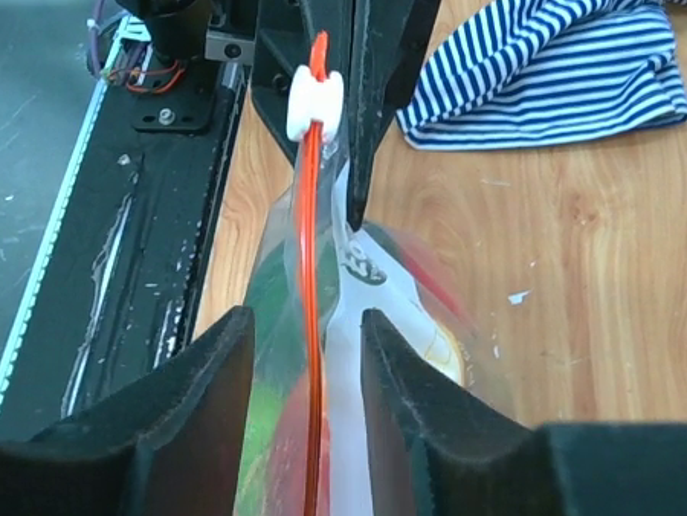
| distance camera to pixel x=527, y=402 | 15.1 in |
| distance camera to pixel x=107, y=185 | 19.1 in |
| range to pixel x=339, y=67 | 6.2 in |
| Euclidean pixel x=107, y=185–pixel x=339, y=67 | 15.0 in |
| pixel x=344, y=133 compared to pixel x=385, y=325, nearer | Pixel x=385, y=325 |
